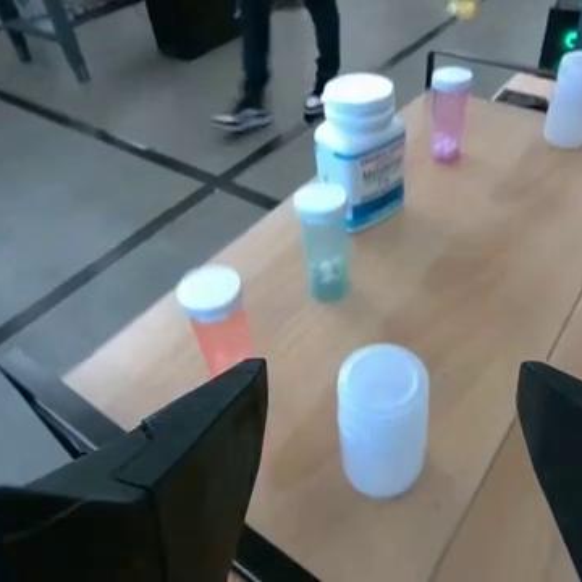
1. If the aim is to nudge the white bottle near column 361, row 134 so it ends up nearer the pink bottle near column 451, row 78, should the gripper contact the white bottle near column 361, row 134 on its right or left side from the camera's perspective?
left
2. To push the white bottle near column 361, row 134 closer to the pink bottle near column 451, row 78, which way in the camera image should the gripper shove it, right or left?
right
